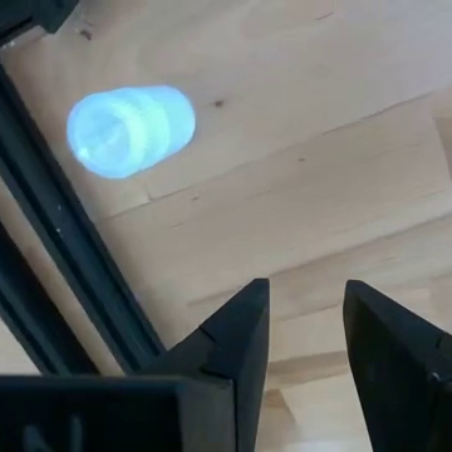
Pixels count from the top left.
To grasp the pale bottle, the gripper must open about 3.5 cm.
The picture puts the dark frame rail at a depth of 21.5 cm.
From the dark frame rail located at (x=30, y=214) to the pale bottle located at (x=131, y=129) it is 10.1 cm.
